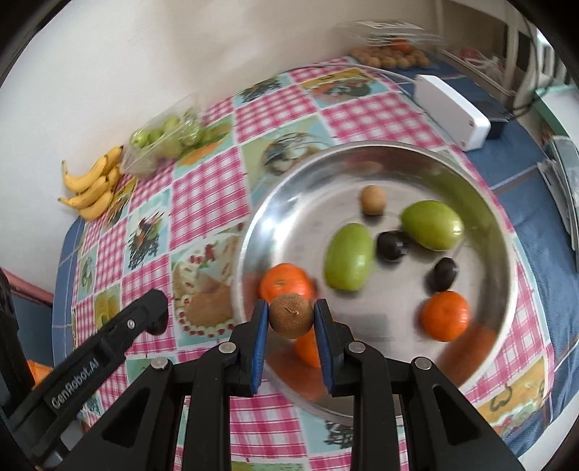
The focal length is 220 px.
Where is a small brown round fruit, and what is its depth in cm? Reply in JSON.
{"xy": [291, 314], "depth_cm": 11.3}
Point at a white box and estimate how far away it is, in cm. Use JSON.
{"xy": [452, 109], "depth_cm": 16.3}
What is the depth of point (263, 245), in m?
0.203
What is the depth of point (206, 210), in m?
0.264
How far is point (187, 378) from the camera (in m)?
0.065
